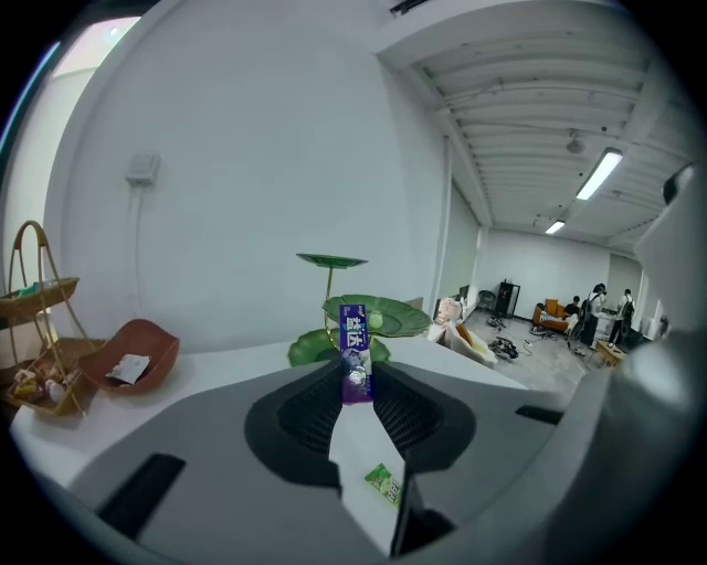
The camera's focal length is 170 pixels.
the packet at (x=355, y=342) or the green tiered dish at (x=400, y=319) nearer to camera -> The packet
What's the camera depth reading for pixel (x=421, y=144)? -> Around 1045 millimetres
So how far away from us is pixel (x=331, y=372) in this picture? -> Around 91 millimetres
